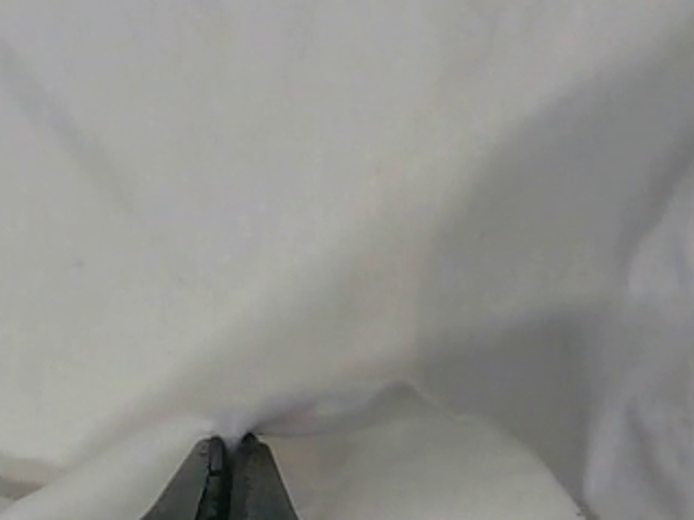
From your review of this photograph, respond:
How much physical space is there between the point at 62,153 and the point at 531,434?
17.3cm

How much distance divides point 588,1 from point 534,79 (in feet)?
0.07

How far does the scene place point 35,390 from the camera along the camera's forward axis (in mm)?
304

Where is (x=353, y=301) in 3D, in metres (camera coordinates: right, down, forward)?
(0.001, 0.012, 0.252)

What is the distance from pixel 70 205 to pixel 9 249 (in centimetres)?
3.3

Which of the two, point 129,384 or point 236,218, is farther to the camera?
point 129,384

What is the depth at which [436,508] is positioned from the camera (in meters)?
0.24

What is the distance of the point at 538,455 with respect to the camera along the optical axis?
23.7 cm

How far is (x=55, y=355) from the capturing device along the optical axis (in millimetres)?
297

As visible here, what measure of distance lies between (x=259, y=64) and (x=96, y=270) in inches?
3.55

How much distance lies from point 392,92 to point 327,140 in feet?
0.07

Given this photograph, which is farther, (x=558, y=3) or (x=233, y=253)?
(x=233, y=253)

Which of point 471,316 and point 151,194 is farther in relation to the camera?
point 151,194

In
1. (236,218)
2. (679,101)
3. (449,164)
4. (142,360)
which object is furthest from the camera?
(142,360)

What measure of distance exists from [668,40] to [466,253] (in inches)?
2.73

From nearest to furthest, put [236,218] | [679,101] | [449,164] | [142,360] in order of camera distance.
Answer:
[679,101] → [449,164] → [236,218] → [142,360]

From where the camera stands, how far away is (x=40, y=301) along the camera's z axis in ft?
0.97

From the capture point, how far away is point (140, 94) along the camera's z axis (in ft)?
0.88

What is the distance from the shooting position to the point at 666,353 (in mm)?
222

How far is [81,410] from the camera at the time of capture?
297 mm

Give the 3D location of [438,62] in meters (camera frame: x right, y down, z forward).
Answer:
(0.023, -0.051, 0.232)

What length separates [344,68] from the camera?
0.24m

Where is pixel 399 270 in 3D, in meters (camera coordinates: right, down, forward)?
(0.014, 0.003, 0.245)
